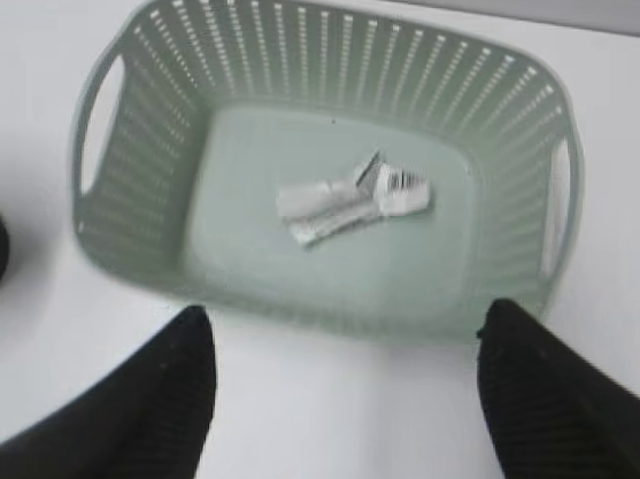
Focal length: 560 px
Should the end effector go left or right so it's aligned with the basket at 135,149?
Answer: Left
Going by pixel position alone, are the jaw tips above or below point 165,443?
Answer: Above
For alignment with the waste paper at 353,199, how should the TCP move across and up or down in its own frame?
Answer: Right: 0.2 inches / down: 1.6 inches
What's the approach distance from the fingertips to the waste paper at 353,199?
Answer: Approx. 7.6 inches
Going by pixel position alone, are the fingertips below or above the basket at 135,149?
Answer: Below
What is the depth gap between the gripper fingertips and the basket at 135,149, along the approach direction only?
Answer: Approx. 6.4 inches
